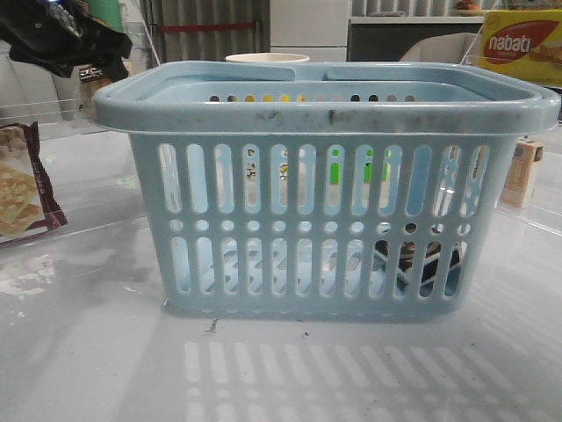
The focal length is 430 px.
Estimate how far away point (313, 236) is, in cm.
32.0
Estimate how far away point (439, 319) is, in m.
0.360
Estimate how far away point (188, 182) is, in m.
0.303
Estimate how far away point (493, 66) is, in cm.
62.9
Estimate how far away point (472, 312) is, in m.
0.370
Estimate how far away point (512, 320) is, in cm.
35.9
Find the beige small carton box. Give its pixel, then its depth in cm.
(530, 153), 52.3 cm
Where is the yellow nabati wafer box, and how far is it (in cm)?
(528, 45), 58.2 cm
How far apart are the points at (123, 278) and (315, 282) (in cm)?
19.6
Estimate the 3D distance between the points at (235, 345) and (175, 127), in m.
0.173
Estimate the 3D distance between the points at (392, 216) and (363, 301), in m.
0.079
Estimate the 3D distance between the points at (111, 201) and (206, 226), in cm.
31.3
